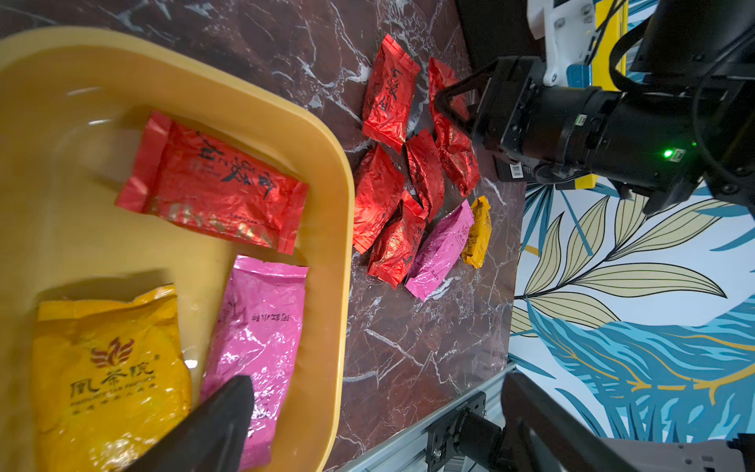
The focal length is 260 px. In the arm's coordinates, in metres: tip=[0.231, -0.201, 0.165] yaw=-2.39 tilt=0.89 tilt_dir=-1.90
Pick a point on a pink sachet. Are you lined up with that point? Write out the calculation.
Pink sachet: at (258, 328)
Spot straight below the gripper: (243, 304)
Gap right in the image ≈ 0.007 m
Gap up in the image ≈ -0.016 m
Image right, in the arm's axes = (cos(yaw), sin(yaw)) = (cos(-2.39), sin(-2.39)) = (-0.731, -0.683)
Image up, in the arm's axes = (-sin(yaw), cos(yaw)) = (0.683, -0.731)
Move = gap right × image right + gap up × image up = 0.007 × (-0.731, -0.683) + (-0.016) × (0.683, -0.731) = (-0.016, 0.007) m
Goal = tip + move = (0.231, -0.201) + (-0.016, 0.007) = (0.215, -0.194) m
Distance to move = √((-0.016)² + 0.007²) = 0.017 m
Lined up (within 0.02 m)? 0.017 < 0.02, so yes
